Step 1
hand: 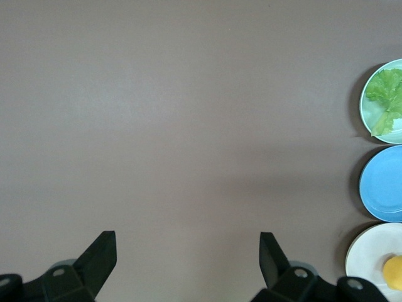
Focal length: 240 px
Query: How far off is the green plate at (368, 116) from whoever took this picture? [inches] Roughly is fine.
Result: 23 in
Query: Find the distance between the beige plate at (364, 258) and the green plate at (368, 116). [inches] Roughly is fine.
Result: 15 in
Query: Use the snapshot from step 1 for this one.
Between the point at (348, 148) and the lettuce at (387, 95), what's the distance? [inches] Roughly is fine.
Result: 6 in
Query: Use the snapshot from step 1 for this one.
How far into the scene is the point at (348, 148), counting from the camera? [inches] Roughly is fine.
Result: 24 in
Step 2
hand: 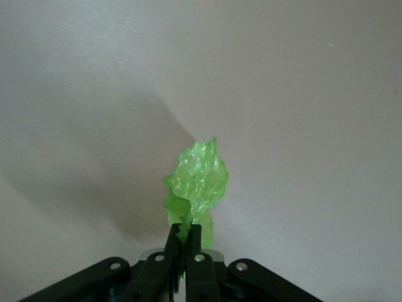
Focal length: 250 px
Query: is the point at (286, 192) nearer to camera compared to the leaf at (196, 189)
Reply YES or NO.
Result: NO
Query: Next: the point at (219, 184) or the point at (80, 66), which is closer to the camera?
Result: The point at (219, 184)
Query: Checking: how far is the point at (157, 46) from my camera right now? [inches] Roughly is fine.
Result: 9 in
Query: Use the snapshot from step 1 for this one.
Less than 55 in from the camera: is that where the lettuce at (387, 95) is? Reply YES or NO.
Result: YES
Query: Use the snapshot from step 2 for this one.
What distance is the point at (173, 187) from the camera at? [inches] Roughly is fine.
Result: 7 in
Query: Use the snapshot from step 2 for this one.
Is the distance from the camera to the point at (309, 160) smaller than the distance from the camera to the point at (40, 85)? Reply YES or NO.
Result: NO
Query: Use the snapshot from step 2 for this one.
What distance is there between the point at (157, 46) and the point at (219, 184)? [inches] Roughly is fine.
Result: 6 in
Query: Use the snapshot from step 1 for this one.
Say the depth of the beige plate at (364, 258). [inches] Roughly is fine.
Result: 25 in
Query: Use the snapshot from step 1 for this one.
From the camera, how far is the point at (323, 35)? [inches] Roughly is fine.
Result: 23 in
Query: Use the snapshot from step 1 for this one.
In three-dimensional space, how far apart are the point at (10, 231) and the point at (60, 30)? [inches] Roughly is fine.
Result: 21 in
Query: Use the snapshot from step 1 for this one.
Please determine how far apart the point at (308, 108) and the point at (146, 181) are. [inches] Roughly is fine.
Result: 17 in
